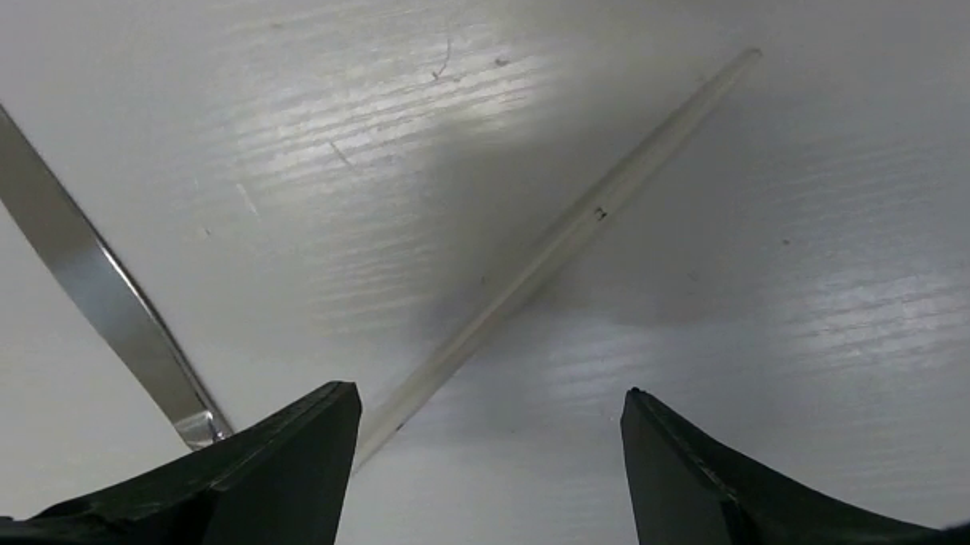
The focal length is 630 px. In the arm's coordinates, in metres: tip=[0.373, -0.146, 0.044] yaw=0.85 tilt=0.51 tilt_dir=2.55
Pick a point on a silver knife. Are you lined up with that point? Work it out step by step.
Silver knife: pixel (61, 235)
Going straight down, the gripper lands at: (500, 346)
Offset right in the image: about -0.128 m
Offset up in the image: about 0.030 m
Image right, in the arm's axes = (cos(yaw), sin(yaw)) = (cos(0.85), sin(0.85)) = (0.660, 0.751)
Image up, in the arm's axes = (-sin(yaw), cos(yaw)) = (-0.751, 0.660)
Move = offset right * image right + offset up * image up = -0.128 * (0.660, 0.751) + 0.030 * (-0.751, 0.660) = (-0.107, -0.076) m
Target = tip + move = (0.373, -0.146) + (-0.107, -0.076) = (0.266, -0.222) m
Distance to move = sqrt((-0.107)^2 + (-0.076)^2) = 0.131 m
Lined up (within 0.02 m)? 0.131 >= 0.02, so no
